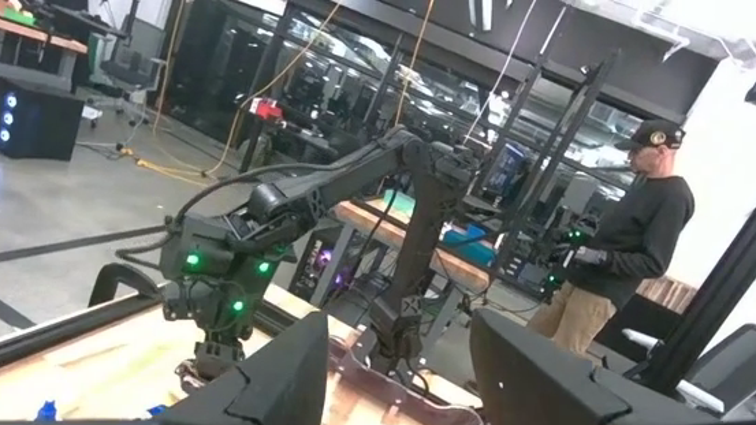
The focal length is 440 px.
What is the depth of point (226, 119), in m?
5.326
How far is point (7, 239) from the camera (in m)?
2.308
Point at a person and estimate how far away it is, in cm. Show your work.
Pixel: (629, 239)
Edges: (598, 225), (670, 262)
Apparent size = √((670 - 598)² + (262 - 225)²) = 81 px
Real size ≈ 32.6 cm
Distance from the camera = focal length × real size / apparent size = 440 × 32.6 / 81 = 177.1 cm
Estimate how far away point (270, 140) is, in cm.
526.1
